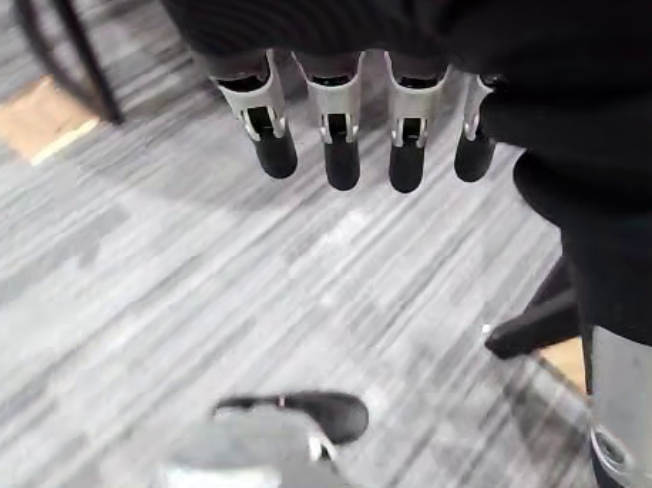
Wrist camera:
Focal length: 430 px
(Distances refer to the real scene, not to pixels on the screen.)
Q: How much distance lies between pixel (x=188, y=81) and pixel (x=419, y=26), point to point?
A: roughly 661 millimetres
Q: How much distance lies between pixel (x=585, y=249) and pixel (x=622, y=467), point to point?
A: roughly 70 millimetres
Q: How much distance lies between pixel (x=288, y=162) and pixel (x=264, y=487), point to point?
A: roughly 147 millimetres
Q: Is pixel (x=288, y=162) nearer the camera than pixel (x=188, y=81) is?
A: Yes
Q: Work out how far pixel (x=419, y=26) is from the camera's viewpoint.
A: Roughly 63 millimetres from the viewpoint.
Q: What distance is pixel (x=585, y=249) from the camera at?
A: Estimated at 57 millimetres.
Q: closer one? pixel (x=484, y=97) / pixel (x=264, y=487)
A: Pixel (x=484, y=97) is closer to the camera.
